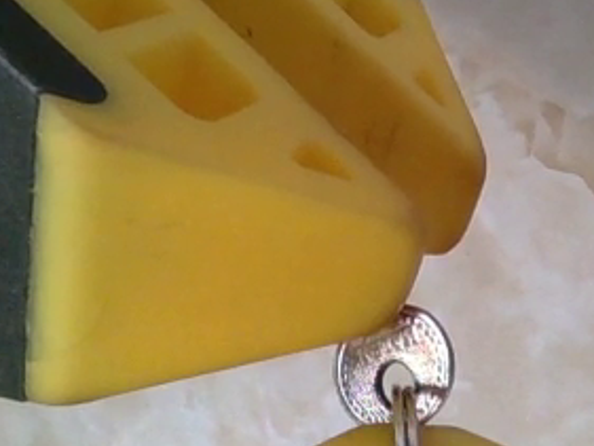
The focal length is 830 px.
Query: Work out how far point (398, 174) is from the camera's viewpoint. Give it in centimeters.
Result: 10.4cm
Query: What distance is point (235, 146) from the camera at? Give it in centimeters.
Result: 7.7cm
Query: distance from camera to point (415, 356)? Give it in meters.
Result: 0.092m
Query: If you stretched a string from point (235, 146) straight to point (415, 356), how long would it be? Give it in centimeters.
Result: 3.2cm
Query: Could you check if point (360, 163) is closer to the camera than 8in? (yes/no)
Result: yes
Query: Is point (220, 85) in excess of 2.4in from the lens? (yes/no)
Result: yes
